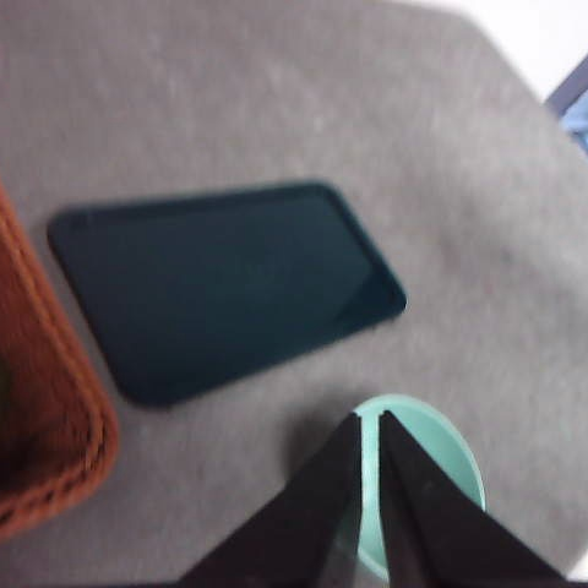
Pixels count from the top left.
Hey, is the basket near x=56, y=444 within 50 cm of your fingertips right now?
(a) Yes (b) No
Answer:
(a) Yes
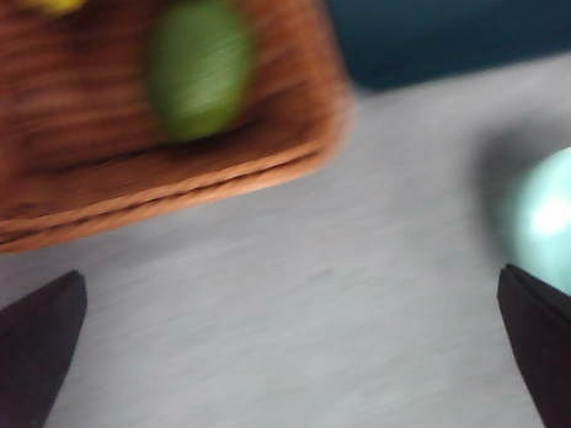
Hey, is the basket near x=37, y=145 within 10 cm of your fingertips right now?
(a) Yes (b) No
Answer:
(b) No
